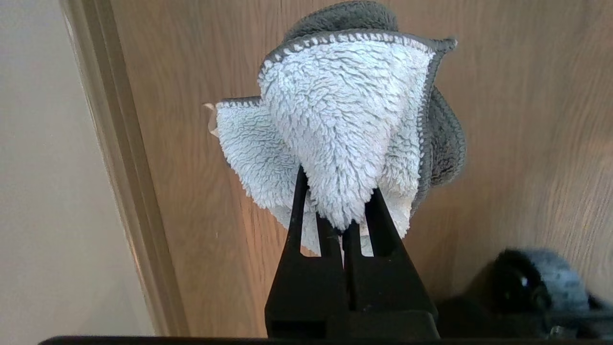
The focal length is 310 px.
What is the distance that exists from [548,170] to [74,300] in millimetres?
698

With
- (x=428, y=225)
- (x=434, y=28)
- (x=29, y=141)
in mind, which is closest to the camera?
(x=29, y=141)

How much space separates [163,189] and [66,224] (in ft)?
0.523

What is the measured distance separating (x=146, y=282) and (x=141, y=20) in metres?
0.401

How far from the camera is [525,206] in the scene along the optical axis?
1.675ft

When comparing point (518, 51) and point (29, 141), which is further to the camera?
point (518, 51)

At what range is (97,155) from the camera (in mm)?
410

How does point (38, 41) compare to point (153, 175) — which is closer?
point (38, 41)

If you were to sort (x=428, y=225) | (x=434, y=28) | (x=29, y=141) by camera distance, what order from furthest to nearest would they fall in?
1. (x=428, y=225)
2. (x=434, y=28)
3. (x=29, y=141)

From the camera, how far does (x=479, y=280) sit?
22.13 inches

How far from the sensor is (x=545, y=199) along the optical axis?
1.658 ft

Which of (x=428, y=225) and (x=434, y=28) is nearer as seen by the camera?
(x=434, y=28)

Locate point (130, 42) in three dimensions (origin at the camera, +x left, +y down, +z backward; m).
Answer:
(0.243, -0.184, -0.425)

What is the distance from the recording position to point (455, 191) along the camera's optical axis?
501mm

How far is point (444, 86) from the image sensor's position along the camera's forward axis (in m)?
0.444

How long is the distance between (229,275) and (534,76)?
0.588 meters

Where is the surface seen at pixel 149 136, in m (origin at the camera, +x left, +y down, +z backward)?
(0.242, -0.062, -0.476)

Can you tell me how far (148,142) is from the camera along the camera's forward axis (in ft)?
1.575

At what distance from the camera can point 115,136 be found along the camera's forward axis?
435 millimetres

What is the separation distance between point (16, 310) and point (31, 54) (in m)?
0.263

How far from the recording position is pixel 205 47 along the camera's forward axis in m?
0.429

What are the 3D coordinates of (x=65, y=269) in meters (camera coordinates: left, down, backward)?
(0.287, 0.110, -0.365)

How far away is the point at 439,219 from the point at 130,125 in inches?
20.03
